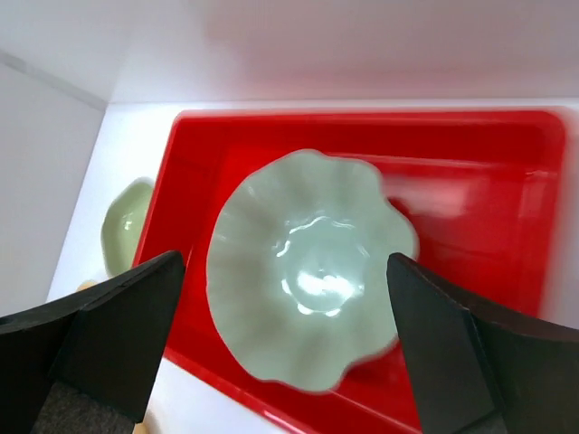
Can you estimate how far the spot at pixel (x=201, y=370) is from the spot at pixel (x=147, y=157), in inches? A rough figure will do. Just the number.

16

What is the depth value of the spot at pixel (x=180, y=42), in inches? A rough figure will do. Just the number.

15

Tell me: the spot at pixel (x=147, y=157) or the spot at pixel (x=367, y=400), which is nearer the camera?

spot at pixel (x=367, y=400)

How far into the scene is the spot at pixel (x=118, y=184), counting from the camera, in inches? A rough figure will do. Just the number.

26

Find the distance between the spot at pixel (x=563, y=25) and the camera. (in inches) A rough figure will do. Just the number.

9

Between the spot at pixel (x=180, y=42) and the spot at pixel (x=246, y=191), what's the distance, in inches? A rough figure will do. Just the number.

7

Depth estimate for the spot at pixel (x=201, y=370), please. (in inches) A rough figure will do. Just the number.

14

